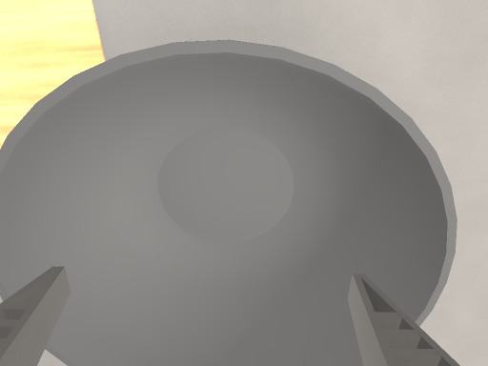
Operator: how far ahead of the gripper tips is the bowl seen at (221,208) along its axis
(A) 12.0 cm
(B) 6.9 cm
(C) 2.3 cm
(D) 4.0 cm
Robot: B
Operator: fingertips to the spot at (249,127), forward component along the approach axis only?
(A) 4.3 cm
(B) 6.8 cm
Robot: B
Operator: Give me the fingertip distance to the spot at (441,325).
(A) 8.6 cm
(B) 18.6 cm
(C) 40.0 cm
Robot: B
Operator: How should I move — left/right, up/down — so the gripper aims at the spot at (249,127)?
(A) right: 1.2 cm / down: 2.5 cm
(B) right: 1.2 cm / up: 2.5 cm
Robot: B
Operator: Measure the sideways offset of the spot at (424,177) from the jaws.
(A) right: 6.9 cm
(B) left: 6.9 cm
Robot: A
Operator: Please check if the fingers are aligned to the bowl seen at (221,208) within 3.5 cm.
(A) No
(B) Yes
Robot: B
